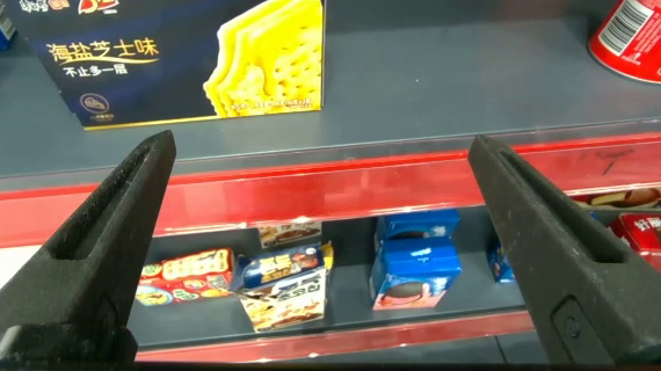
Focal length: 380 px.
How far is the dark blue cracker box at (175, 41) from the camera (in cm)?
20.3
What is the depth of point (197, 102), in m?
0.234
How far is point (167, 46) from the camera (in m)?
0.206
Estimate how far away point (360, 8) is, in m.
0.328
